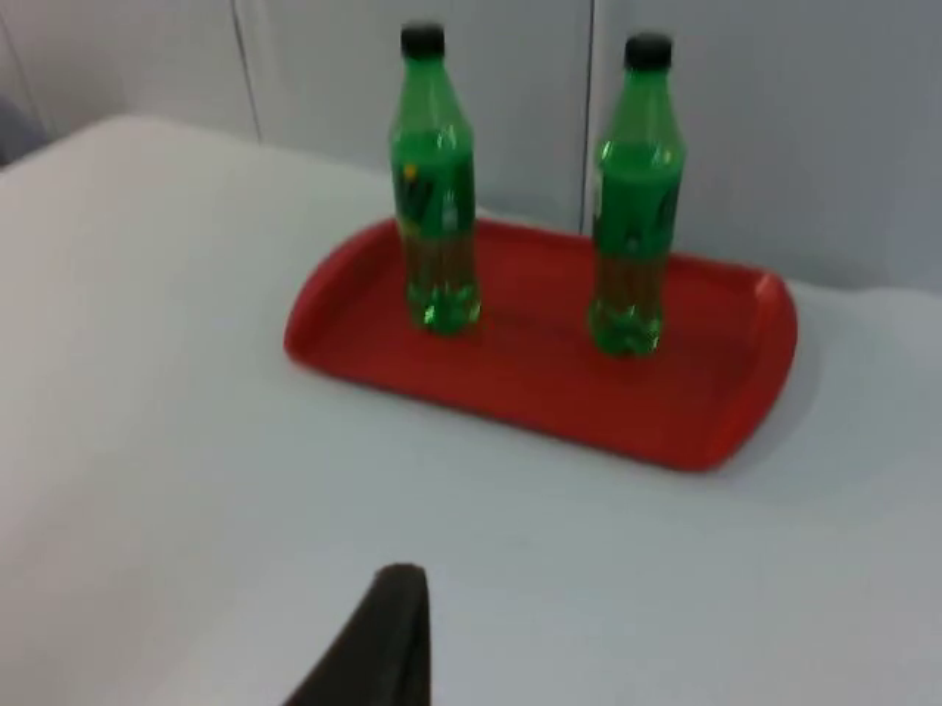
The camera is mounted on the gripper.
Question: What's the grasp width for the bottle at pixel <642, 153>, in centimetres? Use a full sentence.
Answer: The real-world width of the bottle at pixel <642, 153> is close to 5.5 cm.

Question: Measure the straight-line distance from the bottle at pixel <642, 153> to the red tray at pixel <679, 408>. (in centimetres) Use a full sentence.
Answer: The Euclidean distance from the bottle at pixel <642, 153> to the red tray at pixel <679, 408> measures 18.3 cm.

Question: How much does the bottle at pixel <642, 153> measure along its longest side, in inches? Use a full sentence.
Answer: The estimated length of the bottle at pixel <642, 153> is 9.1 in.

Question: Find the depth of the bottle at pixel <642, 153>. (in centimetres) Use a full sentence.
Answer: The bottle at pixel <642, 153> is at a depth of 59.5 cm.

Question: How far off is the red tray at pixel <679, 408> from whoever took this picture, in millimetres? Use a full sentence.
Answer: The camera is separated from the red tray at pixel <679, 408> by 651 mm.

